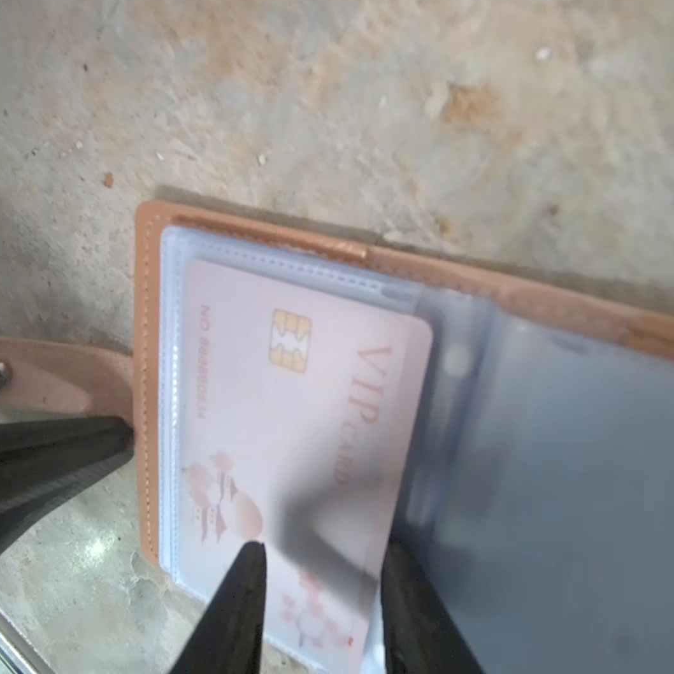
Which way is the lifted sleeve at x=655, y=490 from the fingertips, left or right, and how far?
0.055 metres right, approximately.
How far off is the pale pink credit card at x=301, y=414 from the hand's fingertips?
Estimated at 0.030 metres.
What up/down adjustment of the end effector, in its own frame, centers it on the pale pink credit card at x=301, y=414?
Go 0.026 metres up.
